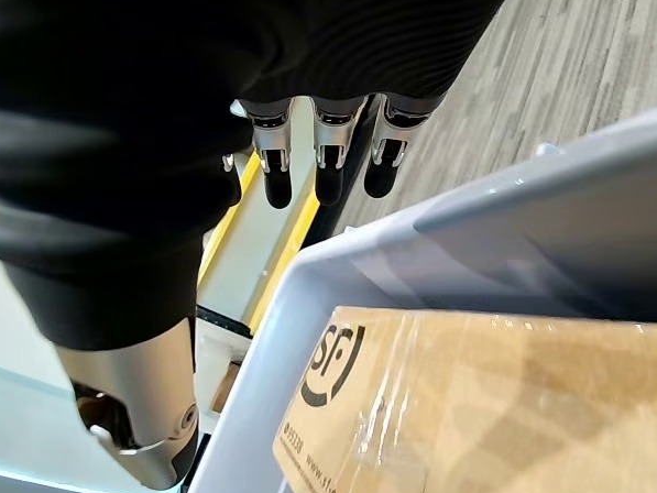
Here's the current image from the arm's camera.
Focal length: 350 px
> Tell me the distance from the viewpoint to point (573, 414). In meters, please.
0.080 m or so.
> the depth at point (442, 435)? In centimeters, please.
It's about 10.8 cm away.
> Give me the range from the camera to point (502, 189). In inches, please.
I'd estimate 3.3 in.
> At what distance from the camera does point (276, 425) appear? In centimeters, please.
25.5 cm, roughly.
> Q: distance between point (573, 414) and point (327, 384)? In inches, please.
approx 5.1 in
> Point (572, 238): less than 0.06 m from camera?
No
